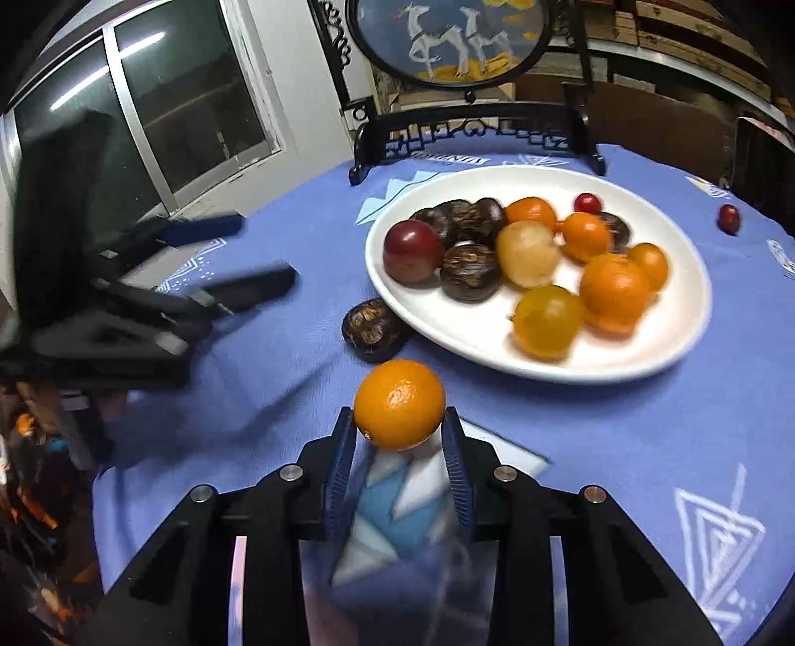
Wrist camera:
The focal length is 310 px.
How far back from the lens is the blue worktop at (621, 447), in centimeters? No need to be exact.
About 11cm.
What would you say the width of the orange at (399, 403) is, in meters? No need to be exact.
0.04m or so.
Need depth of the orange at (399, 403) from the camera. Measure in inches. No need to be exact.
Maybe 4in.
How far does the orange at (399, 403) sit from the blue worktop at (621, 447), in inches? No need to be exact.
About 4in apart.
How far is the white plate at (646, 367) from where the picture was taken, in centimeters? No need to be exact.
Around 10cm.
